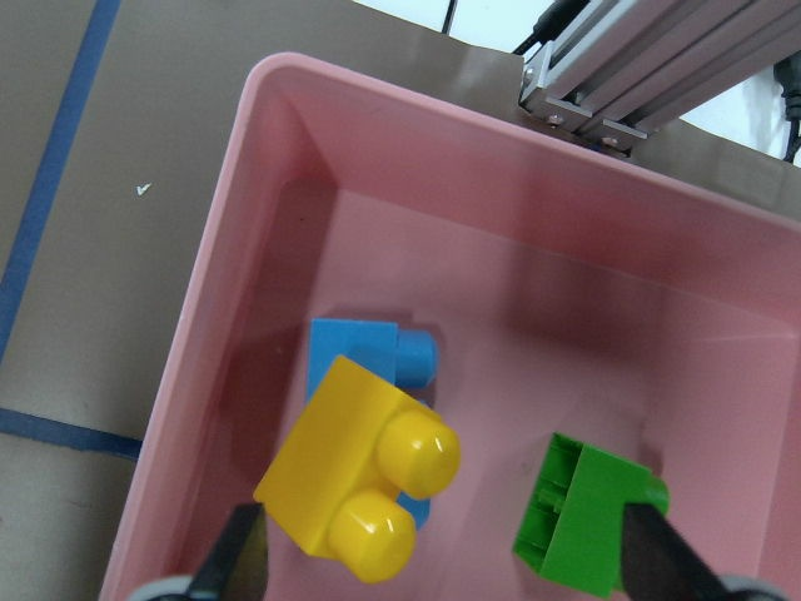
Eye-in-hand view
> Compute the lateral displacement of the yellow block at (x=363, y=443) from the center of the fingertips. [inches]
left 1.1 inches
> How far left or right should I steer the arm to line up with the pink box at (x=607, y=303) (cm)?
right 9.5 centimetres
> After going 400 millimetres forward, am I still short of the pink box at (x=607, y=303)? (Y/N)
N
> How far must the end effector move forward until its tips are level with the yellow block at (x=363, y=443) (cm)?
4.2 centimetres
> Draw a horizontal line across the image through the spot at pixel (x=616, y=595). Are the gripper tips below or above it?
above
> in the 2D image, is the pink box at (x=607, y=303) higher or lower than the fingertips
higher
